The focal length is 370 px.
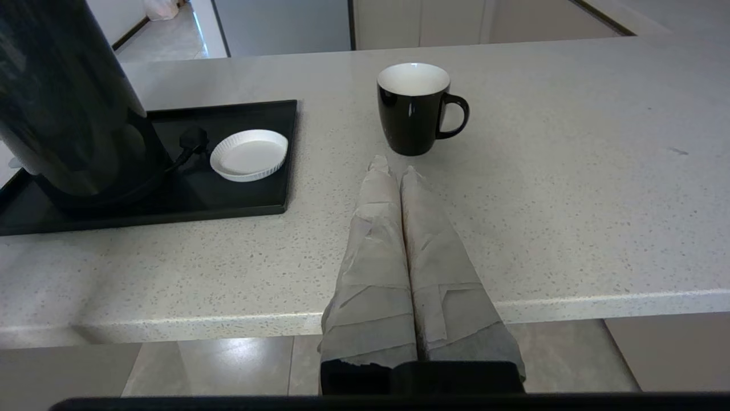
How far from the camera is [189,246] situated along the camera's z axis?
38.8cm

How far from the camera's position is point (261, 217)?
0.415 metres

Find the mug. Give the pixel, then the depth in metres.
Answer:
(413,114), 0.432 metres

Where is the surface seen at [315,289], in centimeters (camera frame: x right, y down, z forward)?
(-4.9, 7.7, 35.1)

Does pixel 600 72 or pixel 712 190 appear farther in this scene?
pixel 600 72

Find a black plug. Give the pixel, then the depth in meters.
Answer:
(193, 140), 0.487 meters

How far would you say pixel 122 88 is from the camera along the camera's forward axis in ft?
1.291

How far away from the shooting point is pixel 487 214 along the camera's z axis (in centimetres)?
41.1

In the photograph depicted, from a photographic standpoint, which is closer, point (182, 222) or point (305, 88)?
point (182, 222)

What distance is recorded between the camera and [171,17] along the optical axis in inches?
143.37

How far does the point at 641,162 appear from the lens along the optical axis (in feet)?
1.531

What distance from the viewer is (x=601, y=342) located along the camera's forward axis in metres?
1.192

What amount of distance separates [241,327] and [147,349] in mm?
1098

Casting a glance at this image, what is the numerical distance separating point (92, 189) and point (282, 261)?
241mm

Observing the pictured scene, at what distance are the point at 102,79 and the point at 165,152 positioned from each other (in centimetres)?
12.4

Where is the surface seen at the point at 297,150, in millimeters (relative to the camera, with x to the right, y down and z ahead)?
(-94, -78, 498)

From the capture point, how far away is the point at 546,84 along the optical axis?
0.612 meters

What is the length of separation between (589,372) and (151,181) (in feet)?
4.237

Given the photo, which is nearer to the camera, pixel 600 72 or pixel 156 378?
pixel 600 72
